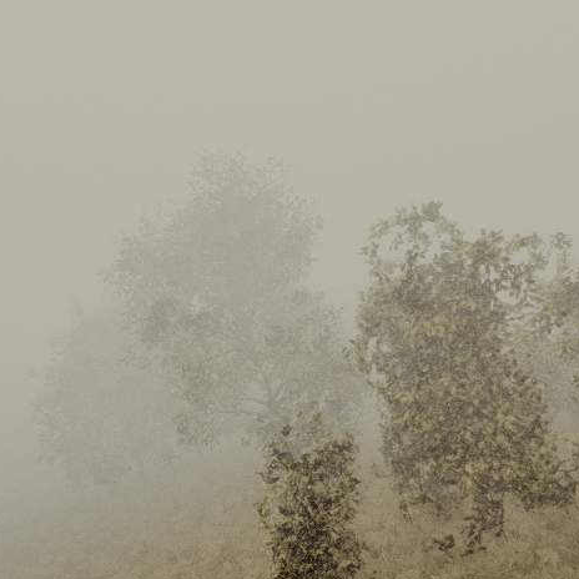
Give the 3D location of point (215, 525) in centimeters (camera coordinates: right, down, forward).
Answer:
(-306, 976, 1541)

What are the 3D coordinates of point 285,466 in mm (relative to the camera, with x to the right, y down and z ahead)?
(-102, 3621, 7790)

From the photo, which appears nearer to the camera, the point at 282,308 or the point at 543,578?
the point at 543,578

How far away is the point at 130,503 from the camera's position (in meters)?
25.9

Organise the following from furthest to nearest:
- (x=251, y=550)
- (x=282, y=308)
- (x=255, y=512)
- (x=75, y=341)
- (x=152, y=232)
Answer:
1. (x=75, y=341)
2. (x=282, y=308)
3. (x=152, y=232)
4. (x=255, y=512)
5. (x=251, y=550)

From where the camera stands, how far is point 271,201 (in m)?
21.9

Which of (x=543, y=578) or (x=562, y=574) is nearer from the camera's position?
(x=543, y=578)

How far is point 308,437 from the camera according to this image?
17415 mm

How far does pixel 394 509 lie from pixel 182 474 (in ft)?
80.8

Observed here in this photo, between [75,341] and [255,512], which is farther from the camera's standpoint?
[75,341]

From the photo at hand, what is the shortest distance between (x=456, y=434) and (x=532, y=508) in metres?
2.55

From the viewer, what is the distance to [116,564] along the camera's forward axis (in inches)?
543

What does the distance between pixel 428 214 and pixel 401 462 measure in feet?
19.6

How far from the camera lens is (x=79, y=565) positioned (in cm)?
1620

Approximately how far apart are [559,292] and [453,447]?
138 inches

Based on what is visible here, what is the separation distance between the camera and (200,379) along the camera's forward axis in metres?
18.4

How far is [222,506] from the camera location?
18.4 metres

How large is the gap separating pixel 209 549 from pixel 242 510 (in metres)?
3.98

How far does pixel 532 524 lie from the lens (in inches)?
334

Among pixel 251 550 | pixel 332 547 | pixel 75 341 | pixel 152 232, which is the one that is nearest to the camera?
pixel 332 547

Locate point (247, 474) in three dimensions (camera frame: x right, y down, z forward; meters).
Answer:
(-2.48, 10.95, 22.33)
